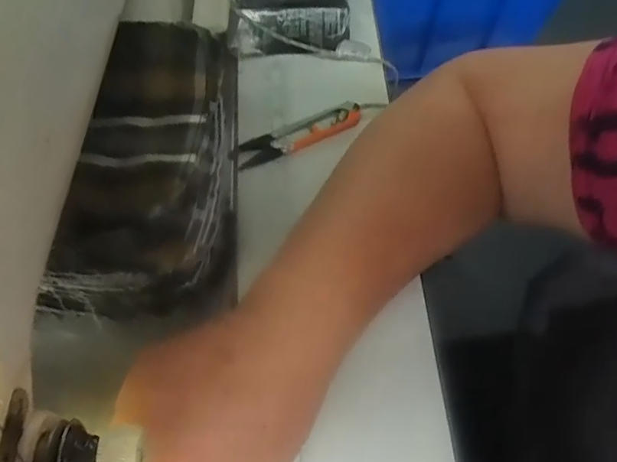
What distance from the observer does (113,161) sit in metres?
0.252

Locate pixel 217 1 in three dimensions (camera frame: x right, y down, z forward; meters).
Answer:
(-0.062, -0.155, 0.365)

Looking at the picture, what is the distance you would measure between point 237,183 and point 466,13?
0.427 m

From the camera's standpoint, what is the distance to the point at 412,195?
0.994 feet

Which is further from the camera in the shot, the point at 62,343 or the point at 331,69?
the point at 331,69

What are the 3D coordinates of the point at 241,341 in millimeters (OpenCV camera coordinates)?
(-32, 52, 254)

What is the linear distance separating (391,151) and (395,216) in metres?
0.043

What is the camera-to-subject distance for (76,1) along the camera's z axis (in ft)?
0.676

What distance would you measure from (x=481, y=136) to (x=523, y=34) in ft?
1.743

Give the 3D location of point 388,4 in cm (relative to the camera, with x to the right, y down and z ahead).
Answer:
(9.9, -28.2, 67.1)

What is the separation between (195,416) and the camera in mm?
222

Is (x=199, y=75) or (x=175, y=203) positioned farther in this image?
(x=199, y=75)

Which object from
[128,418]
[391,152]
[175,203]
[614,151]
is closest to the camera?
[128,418]

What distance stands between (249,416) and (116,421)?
53 mm

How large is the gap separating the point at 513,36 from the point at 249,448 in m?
0.717

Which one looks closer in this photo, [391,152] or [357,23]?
[391,152]

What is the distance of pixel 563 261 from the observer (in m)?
0.534

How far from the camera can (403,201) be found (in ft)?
0.991

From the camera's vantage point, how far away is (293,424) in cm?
23.8

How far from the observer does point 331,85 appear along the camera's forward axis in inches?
17.56

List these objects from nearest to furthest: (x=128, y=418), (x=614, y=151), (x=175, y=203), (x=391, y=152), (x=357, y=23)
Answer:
(x=128, y=418), (x=175, y=203), (x=614, y=151), (x=391, y=152), (x=357, y=23)

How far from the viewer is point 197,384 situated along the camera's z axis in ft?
0.764

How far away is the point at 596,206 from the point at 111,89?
259mm
